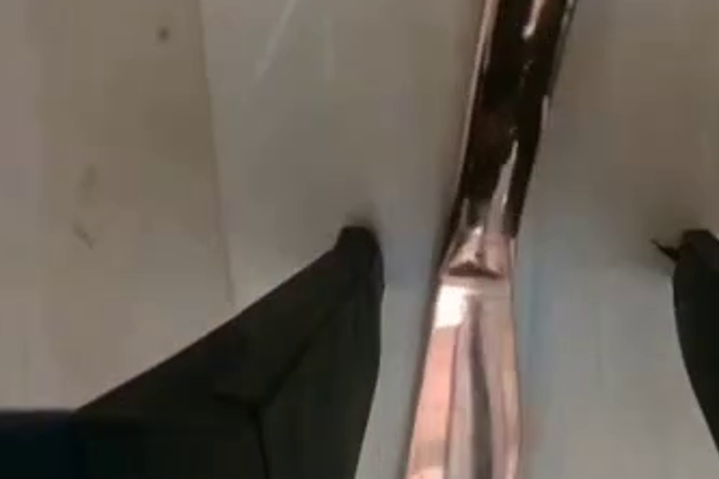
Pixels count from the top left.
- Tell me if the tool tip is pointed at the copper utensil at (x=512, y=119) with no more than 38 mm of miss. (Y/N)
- Y
